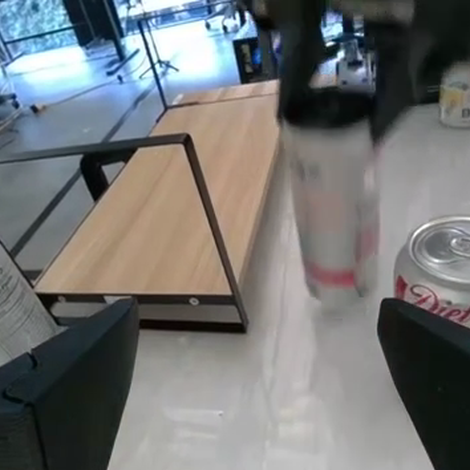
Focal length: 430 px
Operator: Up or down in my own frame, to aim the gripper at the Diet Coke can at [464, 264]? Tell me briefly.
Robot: You'd move down.
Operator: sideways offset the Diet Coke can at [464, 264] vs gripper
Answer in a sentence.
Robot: The left/right displacement of the Diet Coke can at [464, 264] relative to the tool tip is 11.0 centimeters right.
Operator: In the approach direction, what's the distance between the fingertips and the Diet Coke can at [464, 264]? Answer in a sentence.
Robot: Along the gripper's pointing direction, the Diet Coke can at [464, 264] lies ahead of the fingertips by 9.9 centimeters.
